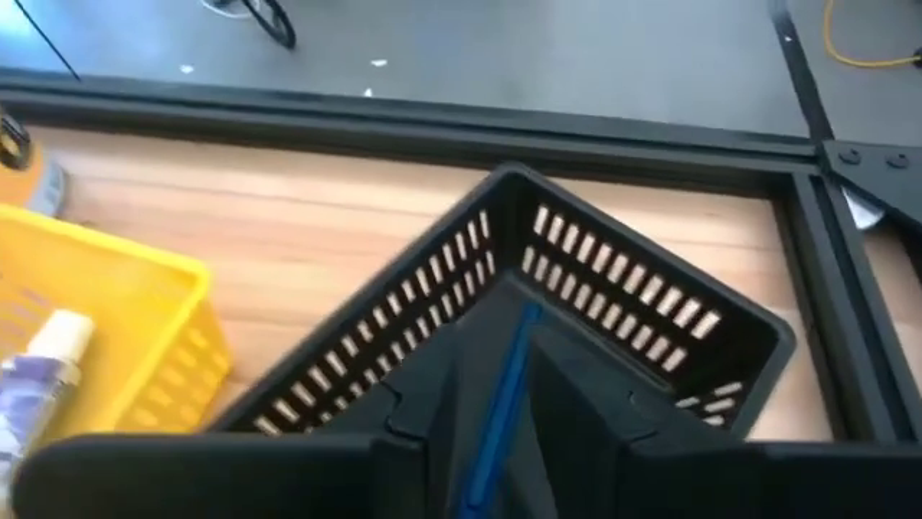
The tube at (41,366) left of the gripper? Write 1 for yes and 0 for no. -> 1
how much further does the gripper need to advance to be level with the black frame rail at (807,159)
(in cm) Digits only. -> 13.5
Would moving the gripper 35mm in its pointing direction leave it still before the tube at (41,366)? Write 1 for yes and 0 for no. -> 1
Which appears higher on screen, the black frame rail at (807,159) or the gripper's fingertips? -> the black frame rail at (807,159)
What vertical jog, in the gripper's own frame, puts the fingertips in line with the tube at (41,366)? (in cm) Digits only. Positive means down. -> 4.4
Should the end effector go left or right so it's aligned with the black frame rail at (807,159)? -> right
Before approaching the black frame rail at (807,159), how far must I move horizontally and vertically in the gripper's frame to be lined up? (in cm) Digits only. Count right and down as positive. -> 16.0, -2.4
